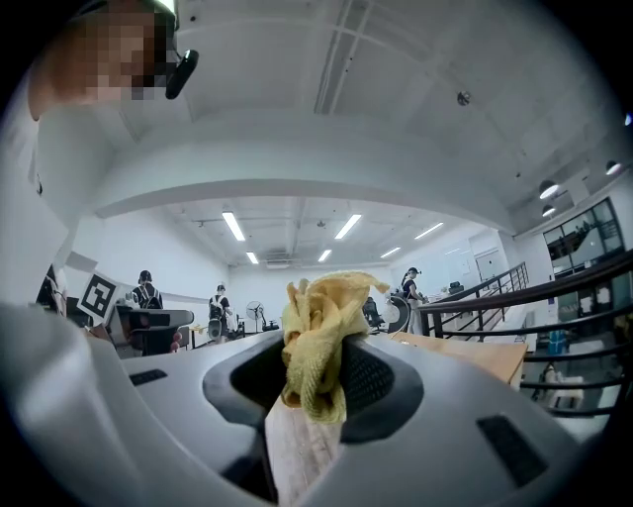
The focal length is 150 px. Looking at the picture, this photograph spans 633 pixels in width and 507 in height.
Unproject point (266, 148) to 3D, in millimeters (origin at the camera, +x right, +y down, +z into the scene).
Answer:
(-469, -1024, 1197)

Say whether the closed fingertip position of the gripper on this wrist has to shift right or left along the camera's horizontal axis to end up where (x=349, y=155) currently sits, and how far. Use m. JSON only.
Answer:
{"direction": "right", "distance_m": 0.361}

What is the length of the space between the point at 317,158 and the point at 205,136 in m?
1.26

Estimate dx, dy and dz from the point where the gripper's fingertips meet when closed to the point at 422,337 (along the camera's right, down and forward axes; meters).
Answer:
(0.895, 0.622, 0.890)

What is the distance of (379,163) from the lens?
1447mm

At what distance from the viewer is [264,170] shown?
3.626 feet

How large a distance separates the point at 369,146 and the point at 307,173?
105.3cm

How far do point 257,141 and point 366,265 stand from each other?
20.959 feet

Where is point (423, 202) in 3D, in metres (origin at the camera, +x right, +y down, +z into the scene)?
(1.314, -0.654, 1.535)

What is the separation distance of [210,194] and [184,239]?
3.20 metres

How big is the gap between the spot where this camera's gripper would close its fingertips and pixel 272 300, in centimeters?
624.6

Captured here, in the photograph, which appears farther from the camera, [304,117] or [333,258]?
[333,258]

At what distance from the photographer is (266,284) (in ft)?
19.68

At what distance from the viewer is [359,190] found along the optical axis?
1320mm

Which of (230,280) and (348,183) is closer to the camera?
(348,183)

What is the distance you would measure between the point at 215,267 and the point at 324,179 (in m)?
5.25

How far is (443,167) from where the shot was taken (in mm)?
1926

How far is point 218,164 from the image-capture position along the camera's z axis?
104.0 centimetres

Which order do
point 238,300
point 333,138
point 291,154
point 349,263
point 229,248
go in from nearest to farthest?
1. point 291,154
2. point 333,138
3. point 229,248
4. point 238,300
5. point 349,263

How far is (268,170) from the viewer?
3.647 feet

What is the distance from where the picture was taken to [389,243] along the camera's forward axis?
248.20 inches

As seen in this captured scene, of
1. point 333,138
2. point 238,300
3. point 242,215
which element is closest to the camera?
point 333,138

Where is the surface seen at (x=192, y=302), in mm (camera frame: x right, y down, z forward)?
(-3392, 1273, 3310)

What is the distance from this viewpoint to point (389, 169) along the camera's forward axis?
1450 millimetres

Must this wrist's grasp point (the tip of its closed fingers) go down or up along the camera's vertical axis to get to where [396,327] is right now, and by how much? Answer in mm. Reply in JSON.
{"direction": "down", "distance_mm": 868}

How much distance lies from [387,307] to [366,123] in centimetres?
241.6

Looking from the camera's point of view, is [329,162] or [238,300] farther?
[238,300]
